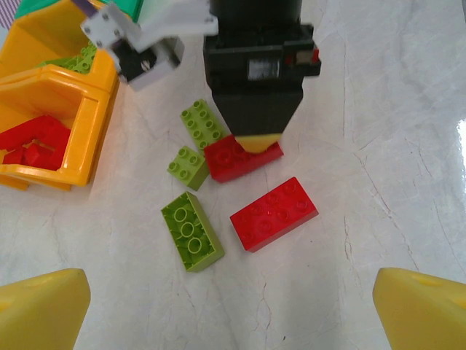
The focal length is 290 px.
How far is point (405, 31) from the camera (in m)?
0.250
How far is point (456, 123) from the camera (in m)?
0.210
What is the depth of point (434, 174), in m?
0.205
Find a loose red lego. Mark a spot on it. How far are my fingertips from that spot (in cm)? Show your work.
Where the fingertips would meet: pixel (231, 284), depth ≈ 9.3 cm
Loose red lego: pixel (274, 213), depth ≈ 22.5 cm
Forward = object depth - fingertip depth = 22.5 - 9.3 = 13.2 cm
Right of the fingertips ≈ 3.5 cm
Down from the fingertips ≈ -0.6 cm
Distance = √(forward² + right² + down²) = √(13.2² + 3.5² + (-0.6)²) = 13.7 cm
